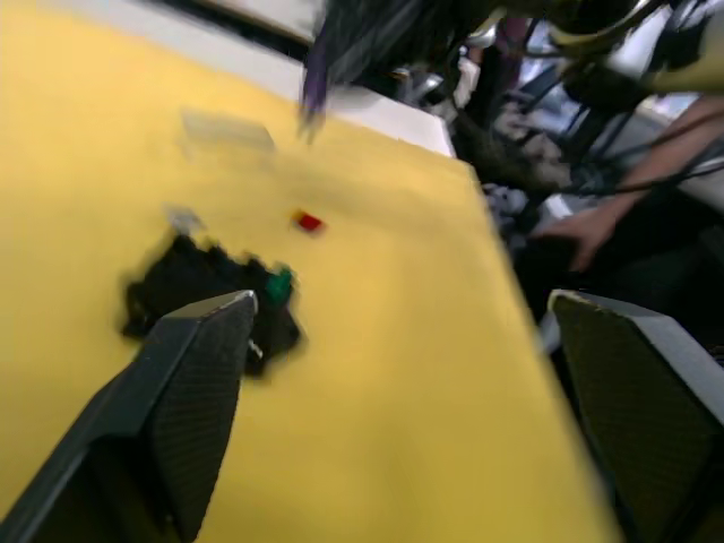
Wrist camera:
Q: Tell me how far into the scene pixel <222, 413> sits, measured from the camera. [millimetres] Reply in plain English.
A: Measured from the camera, pixel <222, 413> is 79 millimeters away.
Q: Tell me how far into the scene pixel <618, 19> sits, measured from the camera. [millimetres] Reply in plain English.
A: Measured from the camera, pixel <618, 19> is 296 millimeters away.
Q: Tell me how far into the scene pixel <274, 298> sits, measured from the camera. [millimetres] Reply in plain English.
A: Measured from the camera, pixel <274, 298> is 193 millimeters away.
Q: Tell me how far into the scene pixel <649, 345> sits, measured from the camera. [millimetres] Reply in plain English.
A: Measured from the camera, pixel <649, 345> is 68 millimeters away.
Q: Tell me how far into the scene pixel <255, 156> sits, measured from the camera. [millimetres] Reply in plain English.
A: Measured from the camera, pixel <255, 156> is 345 millimeters away.
